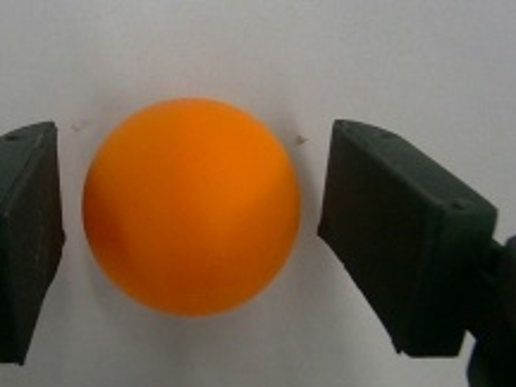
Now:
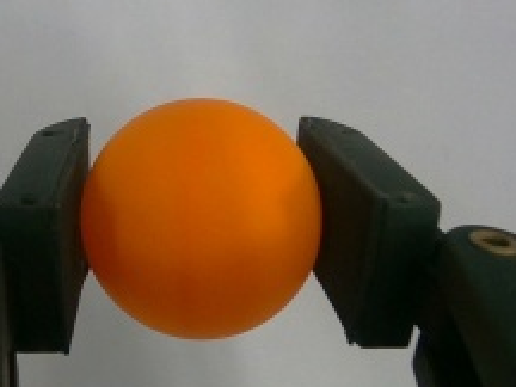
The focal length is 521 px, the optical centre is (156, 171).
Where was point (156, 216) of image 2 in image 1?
moved
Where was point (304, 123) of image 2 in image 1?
on the gripper
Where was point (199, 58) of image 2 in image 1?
out of view
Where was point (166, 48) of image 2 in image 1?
out of view
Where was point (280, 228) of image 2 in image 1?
moved
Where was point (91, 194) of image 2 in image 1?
on the gripper
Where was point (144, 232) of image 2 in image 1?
moved
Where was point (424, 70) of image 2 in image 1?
out of view
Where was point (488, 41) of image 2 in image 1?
out of view
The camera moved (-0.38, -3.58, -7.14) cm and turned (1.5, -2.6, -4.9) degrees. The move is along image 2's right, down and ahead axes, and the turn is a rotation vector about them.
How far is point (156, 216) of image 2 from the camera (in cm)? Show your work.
In image 1: it moved, so can't triangulate
Depth: about 8.4 cm
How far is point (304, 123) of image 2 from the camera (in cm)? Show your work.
In image 1: it moves with the camera, so can't triangulate
Depth: about 10.8 cm
